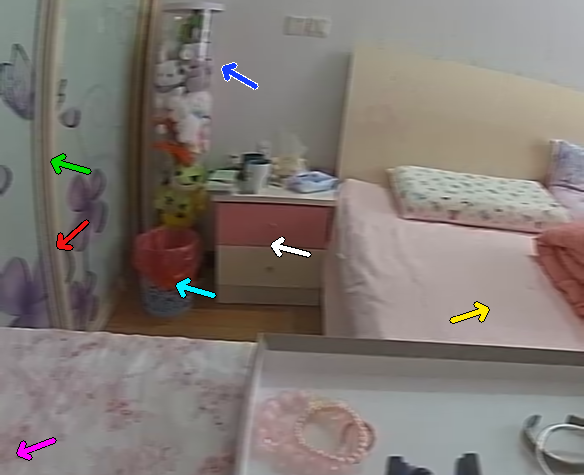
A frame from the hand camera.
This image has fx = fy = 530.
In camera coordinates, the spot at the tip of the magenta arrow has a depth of 0.32 m.
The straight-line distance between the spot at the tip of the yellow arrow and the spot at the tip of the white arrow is 0.99 m.
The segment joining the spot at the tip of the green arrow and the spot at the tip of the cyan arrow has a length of 0.75 m.
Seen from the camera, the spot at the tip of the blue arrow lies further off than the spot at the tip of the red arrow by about 0.66 m.
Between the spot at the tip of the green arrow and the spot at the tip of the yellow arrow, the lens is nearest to the spot at the tip of the yellow arrow.
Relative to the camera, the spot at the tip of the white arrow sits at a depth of 2.03 m.
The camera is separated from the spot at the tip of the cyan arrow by 1.98 m.
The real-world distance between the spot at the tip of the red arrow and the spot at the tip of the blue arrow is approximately 1.05 m.
